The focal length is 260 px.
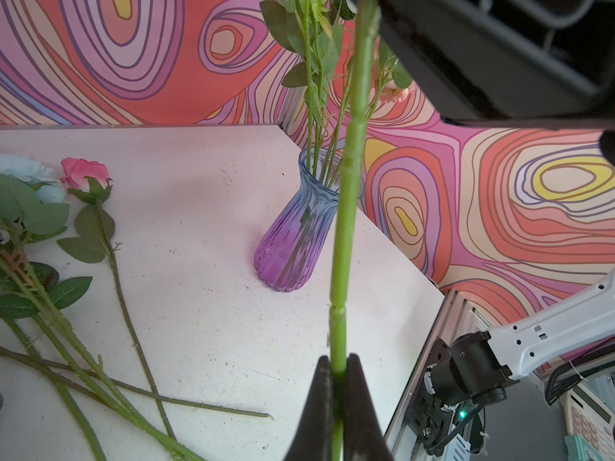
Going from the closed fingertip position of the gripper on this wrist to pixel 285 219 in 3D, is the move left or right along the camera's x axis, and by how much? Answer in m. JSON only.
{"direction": "left", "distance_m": 0.040}

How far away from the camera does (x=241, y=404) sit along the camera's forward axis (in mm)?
334

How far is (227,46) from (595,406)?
4.005 feet

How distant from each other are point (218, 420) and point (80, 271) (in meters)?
0.248

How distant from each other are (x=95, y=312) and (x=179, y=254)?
0.119 m

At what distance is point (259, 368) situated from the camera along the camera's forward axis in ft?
1.206

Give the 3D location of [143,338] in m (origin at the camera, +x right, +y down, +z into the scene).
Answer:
(-0.199, 0.124, 0.340)

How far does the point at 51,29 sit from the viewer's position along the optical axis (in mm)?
437

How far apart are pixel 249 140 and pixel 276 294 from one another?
1.472ft

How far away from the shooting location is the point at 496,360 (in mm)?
341

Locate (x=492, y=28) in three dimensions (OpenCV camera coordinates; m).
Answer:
(0.039, -0.040, 0.050)

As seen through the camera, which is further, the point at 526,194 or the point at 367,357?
the point at 526,194

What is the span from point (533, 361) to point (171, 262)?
0.523 m

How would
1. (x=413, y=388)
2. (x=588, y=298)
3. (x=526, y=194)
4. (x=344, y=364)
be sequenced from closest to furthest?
(x=344, y=364), (x=588, y=298), (x=413, y=388), (x=526, y=194)

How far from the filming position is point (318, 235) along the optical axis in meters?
0.390

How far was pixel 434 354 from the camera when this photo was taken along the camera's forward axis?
0.499 meters

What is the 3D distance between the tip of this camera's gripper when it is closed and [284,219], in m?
0.308

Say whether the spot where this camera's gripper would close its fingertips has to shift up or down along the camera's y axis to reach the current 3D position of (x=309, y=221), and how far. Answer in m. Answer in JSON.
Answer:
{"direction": "up", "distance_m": 0.062}

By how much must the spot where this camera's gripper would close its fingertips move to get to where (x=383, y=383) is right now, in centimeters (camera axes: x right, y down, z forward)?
(12.0, 19.1, 33.0)

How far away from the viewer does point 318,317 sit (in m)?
0.458

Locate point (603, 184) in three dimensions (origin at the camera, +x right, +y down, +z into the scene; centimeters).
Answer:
(56.9, -8.2, 43.9)

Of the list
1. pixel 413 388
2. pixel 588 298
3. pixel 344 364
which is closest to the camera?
pixel 344 364

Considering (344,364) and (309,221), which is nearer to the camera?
(344,364)

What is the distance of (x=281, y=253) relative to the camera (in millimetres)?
409

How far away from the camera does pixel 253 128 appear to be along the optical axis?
0.777 metres

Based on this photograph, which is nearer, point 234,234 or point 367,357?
point 367,357

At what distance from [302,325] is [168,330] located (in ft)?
0.631
